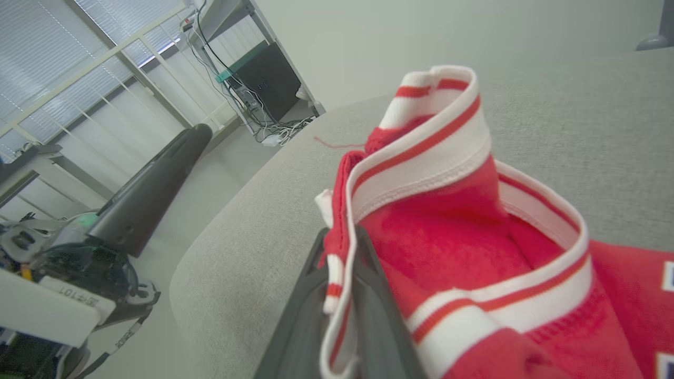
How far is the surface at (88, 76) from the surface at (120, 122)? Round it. 43 cm.
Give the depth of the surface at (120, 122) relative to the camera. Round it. 232 cm.
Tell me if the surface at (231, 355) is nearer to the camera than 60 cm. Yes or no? Yes.
